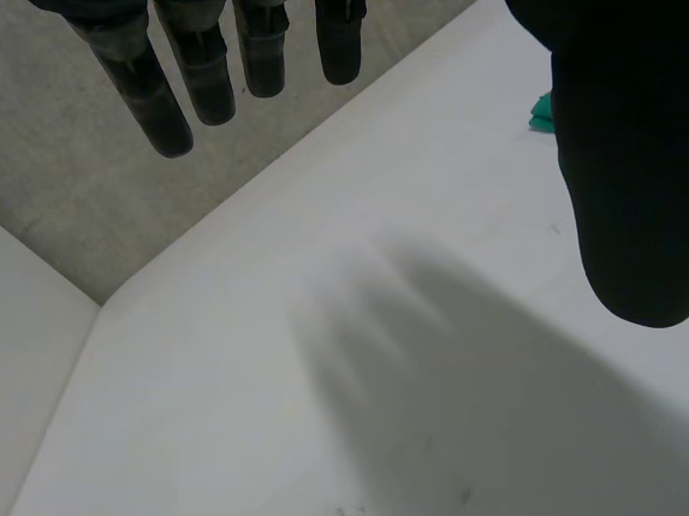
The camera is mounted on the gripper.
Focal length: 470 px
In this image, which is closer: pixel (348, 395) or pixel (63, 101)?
Pixel (348, 395)
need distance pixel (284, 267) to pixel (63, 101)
Roughly 435 millimetres
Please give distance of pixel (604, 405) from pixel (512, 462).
Roughly 33 millimetres
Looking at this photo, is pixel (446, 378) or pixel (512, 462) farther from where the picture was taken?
Pixel (446, 378)
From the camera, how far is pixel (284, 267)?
Roughly 365 millimetres
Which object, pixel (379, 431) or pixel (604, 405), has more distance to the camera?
Pixel (379, 431)
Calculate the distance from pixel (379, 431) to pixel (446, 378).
Roughly 34 millimetres
